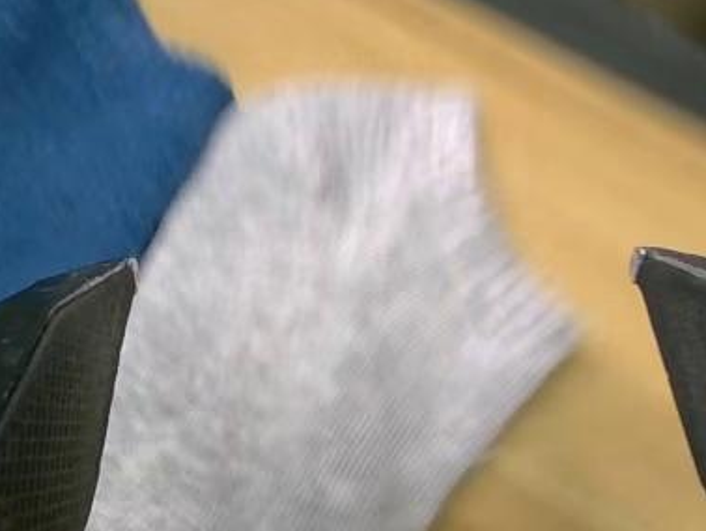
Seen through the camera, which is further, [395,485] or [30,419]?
[395,485]

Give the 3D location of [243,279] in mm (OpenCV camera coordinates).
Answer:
(-26, 3, 173)

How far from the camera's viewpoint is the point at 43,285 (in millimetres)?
87

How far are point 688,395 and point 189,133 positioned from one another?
0.417 ft

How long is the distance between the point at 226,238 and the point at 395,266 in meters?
0.041

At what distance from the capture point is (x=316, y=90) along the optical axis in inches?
7.60

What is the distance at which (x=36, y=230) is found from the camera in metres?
0.162

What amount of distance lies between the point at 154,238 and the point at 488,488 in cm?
9.5

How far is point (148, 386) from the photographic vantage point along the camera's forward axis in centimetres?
16.1

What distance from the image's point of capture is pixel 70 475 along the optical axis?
0.081 metres

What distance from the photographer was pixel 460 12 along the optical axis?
0.211 meters

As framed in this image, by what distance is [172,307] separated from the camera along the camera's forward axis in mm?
168

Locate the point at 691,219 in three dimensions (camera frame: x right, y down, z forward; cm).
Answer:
(9.1, -1.3, 19.9)

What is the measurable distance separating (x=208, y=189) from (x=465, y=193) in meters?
0.065

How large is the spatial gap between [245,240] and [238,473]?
0.054 m

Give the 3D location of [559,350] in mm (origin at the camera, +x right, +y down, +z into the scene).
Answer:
(48, 20, 176)

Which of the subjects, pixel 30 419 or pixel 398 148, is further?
pixel 398 148

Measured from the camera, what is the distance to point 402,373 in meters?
0.168

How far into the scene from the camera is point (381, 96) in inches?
7.67

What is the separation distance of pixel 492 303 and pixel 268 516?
0.070 m
